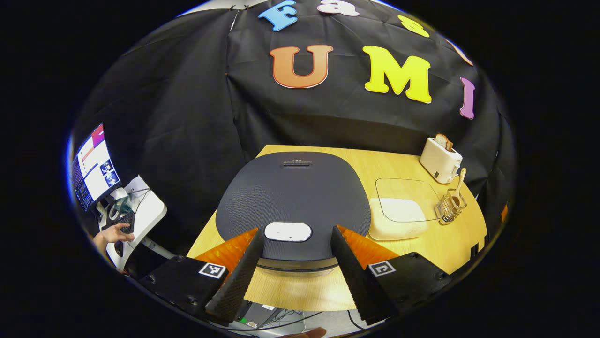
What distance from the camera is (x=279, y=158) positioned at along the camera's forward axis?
0.274m

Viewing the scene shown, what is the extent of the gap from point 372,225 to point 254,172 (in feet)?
0.929

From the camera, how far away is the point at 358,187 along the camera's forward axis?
20.0cm

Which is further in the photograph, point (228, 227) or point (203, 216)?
point (203, 216)

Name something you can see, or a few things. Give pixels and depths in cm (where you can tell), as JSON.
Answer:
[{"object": "white toaster", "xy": [439, 159]}, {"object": "monitor", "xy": [93, 169]}, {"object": "rice cooker", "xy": [293, 197], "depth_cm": 18.9}, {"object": "upright wooden spoon", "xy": [462, 174]}, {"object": "wooden table", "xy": [300, 293]}, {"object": "wire chopstick holder", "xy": [451, 206]}]

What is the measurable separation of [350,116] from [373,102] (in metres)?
0.134

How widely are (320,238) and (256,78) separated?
82.9cm

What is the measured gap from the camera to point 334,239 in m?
0.125

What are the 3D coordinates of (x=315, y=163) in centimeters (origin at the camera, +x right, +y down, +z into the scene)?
(2.9, -1.5, 25.3)

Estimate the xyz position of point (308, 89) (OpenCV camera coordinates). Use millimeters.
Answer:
(48, -439, 609)

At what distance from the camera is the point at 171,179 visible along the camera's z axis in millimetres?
612

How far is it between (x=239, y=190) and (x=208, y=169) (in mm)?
722

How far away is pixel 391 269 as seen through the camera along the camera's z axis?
0.054 meters

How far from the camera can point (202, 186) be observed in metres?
0.776

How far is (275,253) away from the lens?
4.89 inches

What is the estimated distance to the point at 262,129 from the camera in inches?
31.41

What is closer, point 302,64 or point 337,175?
point 337,175

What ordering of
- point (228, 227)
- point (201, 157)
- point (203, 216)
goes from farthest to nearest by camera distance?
point (203, 216), point (201, 157), point (228, 227)
